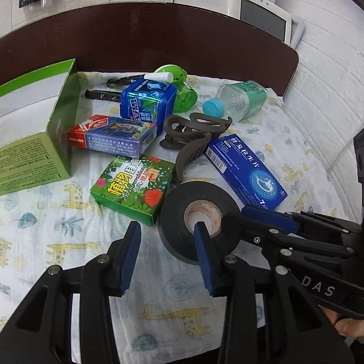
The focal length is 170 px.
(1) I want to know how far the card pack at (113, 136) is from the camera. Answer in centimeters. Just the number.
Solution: 14.8
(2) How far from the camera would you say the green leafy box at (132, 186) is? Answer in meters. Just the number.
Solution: 0.141
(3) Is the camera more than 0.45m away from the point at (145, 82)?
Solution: Nope.
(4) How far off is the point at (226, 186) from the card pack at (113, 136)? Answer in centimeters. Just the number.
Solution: 12.9
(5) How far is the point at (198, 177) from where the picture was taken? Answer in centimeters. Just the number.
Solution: 18.6
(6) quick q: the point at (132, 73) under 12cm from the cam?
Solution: Nope.
